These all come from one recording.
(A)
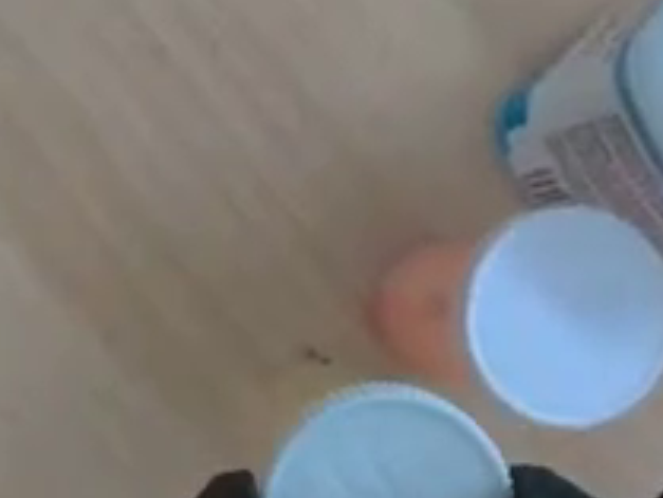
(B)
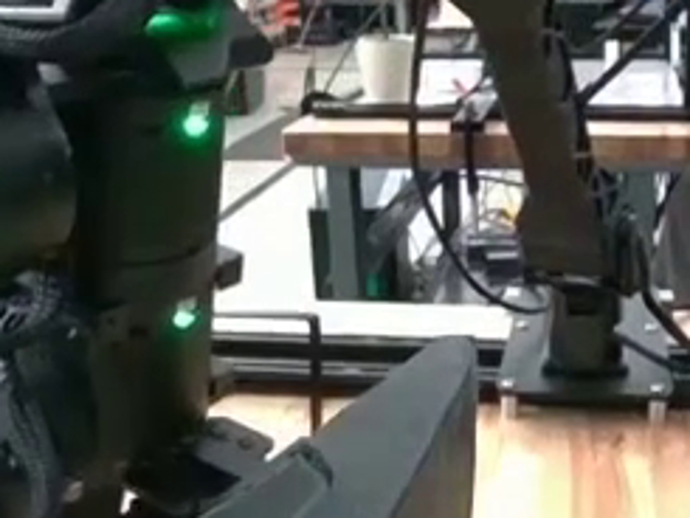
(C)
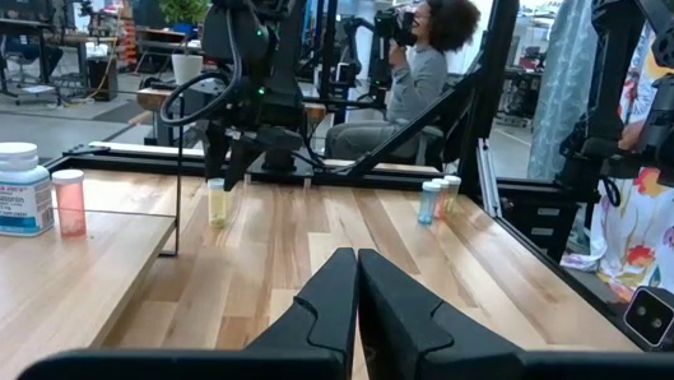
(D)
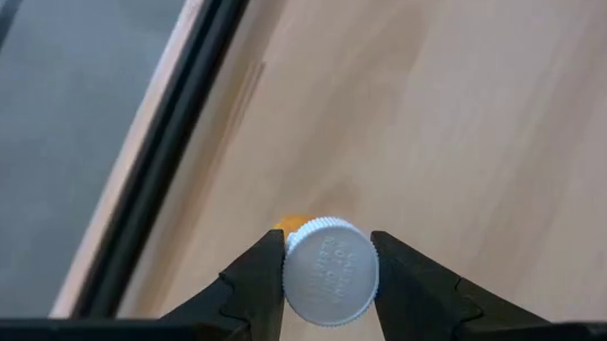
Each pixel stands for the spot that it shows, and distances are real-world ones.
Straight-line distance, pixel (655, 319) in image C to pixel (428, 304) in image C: 0.504 m.
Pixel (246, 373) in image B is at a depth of 0.747 m.
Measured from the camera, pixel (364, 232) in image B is 1.952 m away.
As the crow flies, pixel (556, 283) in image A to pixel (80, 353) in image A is 0.086 m.
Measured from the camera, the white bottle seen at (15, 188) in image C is 0.371 m away.
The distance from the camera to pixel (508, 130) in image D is 0.181 m.
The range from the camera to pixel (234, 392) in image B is 0.746 m.
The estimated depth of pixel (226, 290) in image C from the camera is 0.428 m.
